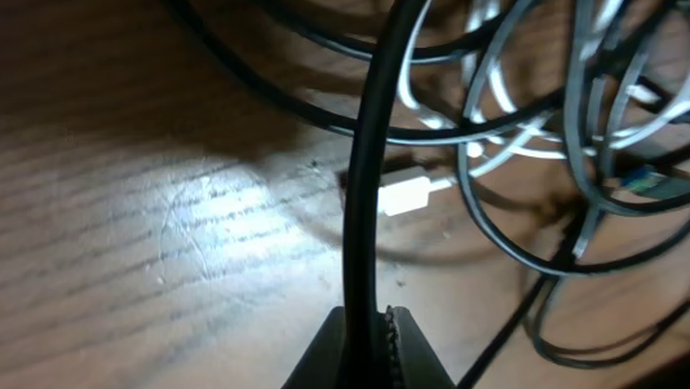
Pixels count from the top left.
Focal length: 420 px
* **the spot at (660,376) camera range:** 28 cm
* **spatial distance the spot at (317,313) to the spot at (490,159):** 8 cm
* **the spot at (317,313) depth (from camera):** 15 cm
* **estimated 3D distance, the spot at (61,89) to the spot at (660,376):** 36 cm
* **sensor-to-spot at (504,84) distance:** 13 cm
